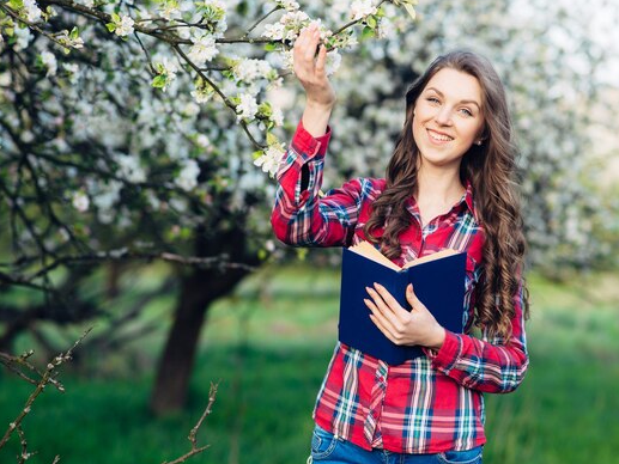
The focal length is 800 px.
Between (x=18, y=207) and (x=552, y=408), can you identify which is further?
(x=552, y=408)

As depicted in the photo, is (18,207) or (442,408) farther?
(18,207)

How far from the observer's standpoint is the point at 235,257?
5.36 meters

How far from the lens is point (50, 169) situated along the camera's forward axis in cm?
401

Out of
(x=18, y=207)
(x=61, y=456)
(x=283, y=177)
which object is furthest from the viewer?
(x=61, y=456)

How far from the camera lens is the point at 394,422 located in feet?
6.89

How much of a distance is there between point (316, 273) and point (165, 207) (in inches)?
130

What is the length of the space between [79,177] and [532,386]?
5.63 metres

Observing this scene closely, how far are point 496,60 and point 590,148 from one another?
5.30 feet

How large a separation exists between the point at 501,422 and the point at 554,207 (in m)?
1.74

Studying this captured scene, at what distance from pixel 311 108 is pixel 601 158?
5.51m

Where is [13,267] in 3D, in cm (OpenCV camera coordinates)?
(-128, 15, 349)

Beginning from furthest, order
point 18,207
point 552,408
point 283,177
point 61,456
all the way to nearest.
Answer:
point 552,408, point 61,456, point 18,207, point 283,177

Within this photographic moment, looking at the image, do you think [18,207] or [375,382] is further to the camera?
[18,207]

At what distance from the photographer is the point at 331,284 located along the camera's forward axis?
1617 centimetres

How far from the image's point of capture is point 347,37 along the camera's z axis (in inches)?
79.1

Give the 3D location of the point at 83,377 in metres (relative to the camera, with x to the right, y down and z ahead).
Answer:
(-2.26, 1.45, 8.04)

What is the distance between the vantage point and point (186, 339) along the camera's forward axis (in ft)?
20.4

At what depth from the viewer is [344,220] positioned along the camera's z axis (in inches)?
88.0

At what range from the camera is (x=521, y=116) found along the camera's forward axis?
5.56 meters

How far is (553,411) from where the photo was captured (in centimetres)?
700

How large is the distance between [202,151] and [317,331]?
9176 mm

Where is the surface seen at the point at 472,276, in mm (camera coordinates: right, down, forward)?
(458, 126, 2228)
